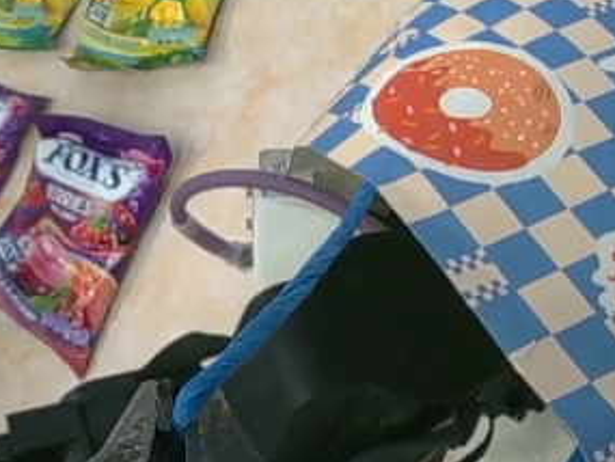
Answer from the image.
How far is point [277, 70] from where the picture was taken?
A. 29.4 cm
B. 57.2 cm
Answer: B
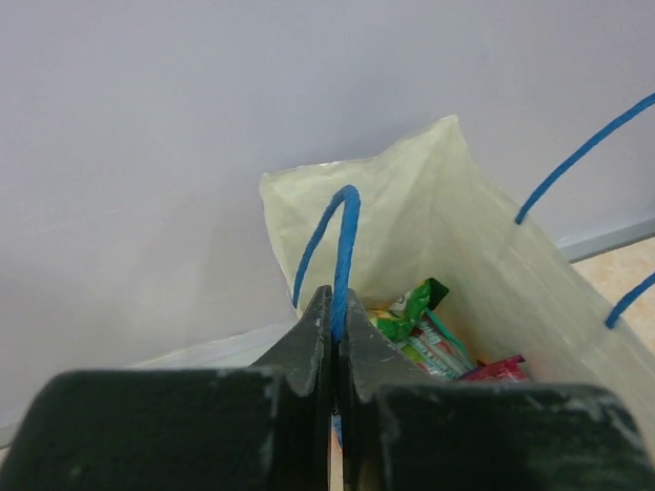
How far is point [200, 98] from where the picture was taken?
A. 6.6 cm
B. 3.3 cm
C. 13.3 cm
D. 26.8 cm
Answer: D
